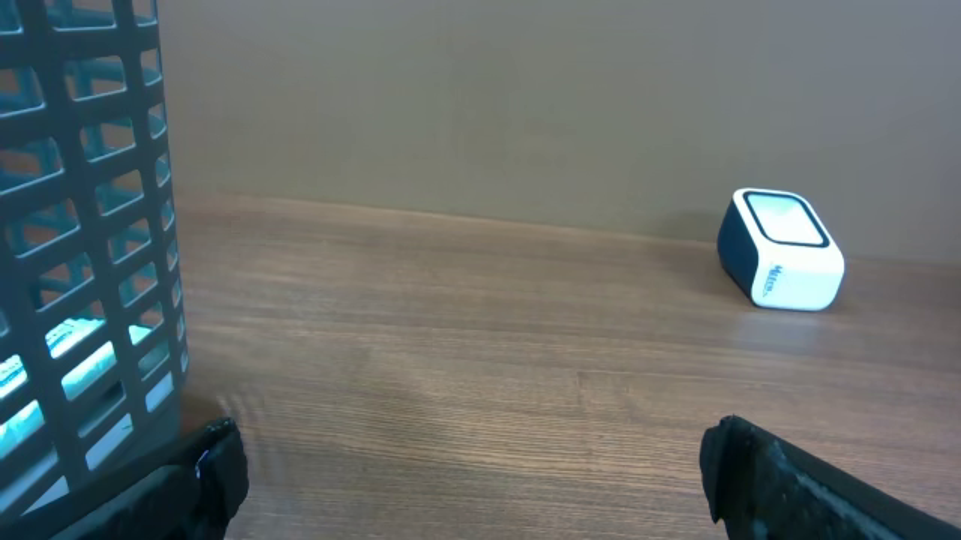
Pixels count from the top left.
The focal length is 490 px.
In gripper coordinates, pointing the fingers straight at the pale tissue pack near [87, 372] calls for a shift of 6.6 inches to the left and 2.3 inches down.
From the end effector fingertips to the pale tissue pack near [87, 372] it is 7.9 inches.
